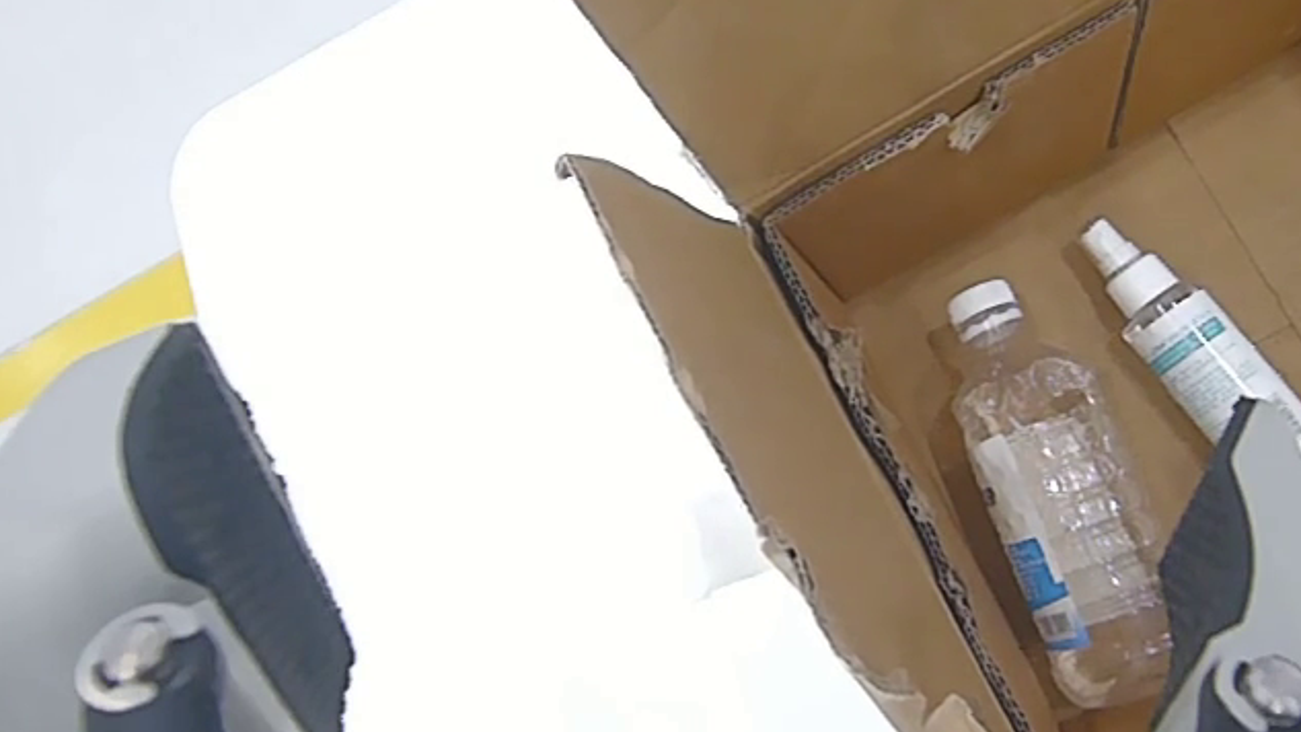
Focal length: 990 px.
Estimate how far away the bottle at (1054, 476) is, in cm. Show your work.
True span: about 18.5 cm
Opposite edges: (982, 282), (1138, 699)
Apparent span = sqrt((1138 - 982)^2 + (699 - 282)^2) = 445 px
Distance = focal length * true span / apparent span = 990 * 18.5 / 445 = 41.2 cm
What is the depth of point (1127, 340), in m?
0.450
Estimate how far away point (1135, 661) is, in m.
0.392
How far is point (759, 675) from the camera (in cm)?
48.4
